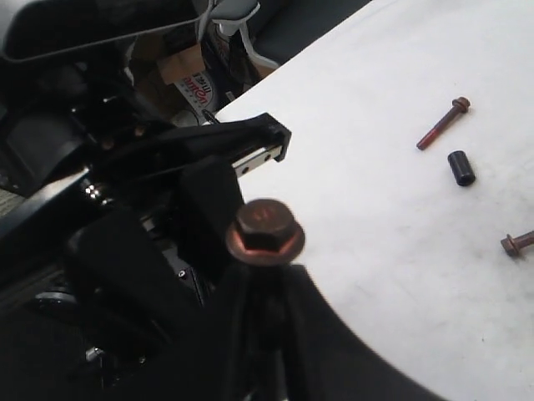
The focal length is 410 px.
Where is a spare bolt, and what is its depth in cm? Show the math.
Position in the image: (442, 124)
Endpoints: (417, 148), (466, 99)
Size in the image = √((466 - 417)² + (148 - 99)²) = 69 px
Physical size ≈ 7.5 cm
Depth = focal length · physical size / size in the image = 410 · 7.5 / 69 = 44.6 cm
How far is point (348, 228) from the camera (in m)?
0.441
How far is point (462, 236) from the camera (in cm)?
37.6
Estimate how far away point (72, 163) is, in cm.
14.8
